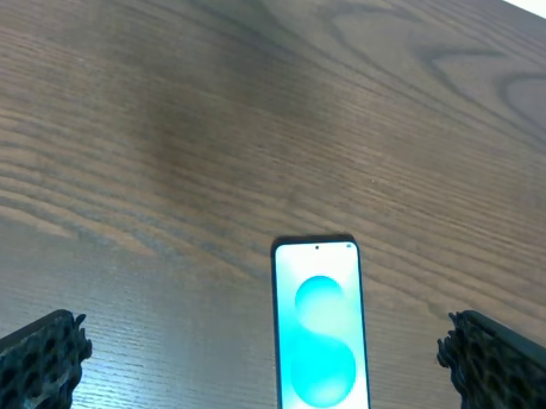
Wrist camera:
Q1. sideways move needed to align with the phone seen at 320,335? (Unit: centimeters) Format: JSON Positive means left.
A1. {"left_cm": -5}

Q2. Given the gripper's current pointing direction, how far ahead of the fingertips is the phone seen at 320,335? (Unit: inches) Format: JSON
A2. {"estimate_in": 6}

